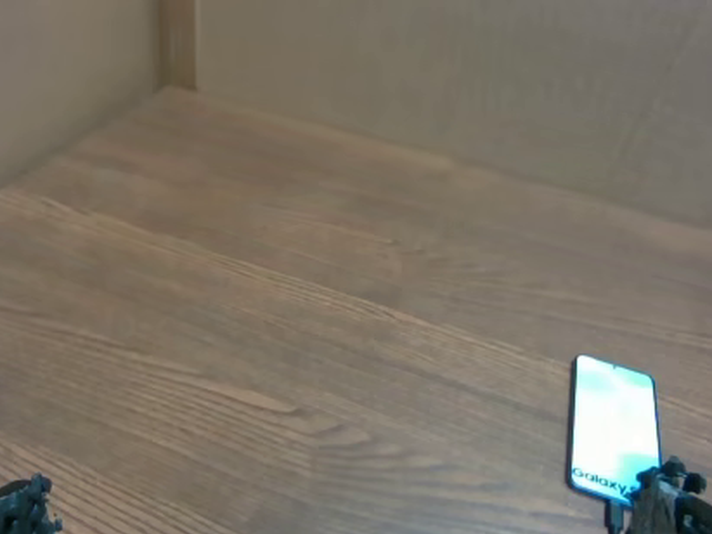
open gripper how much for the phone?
To fit around the phone, the fingers should spread 81 millimetres.
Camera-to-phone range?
From the viewpoint of this photo, the phone is 512 millimetres away.
